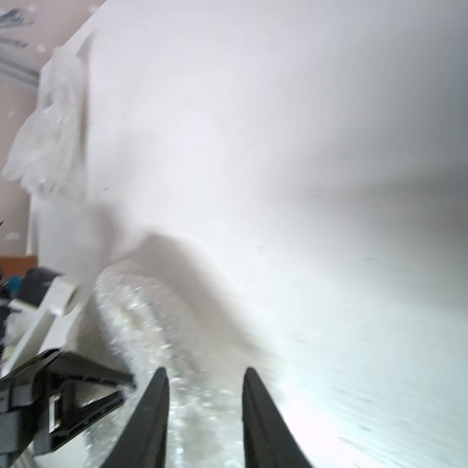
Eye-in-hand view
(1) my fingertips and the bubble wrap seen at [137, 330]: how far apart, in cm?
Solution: 13.1 cm
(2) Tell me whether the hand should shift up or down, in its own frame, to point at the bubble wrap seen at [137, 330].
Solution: down
